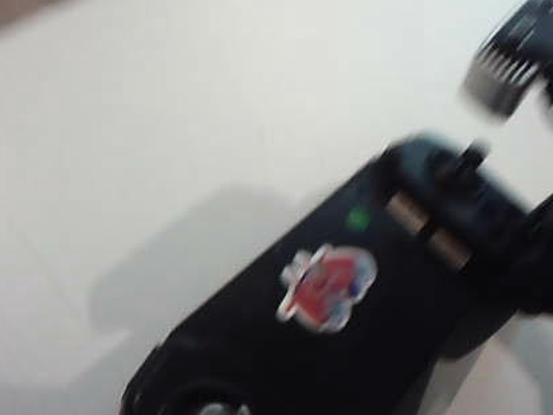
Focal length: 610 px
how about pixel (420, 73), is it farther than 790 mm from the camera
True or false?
false
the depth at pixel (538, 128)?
roughly 38.8 cm
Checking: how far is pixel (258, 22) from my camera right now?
roughly 36.7 cm
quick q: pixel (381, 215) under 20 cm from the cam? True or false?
false
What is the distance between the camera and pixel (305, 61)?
roughly 36.3 cm
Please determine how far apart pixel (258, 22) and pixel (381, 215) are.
roughly 15.1 cm
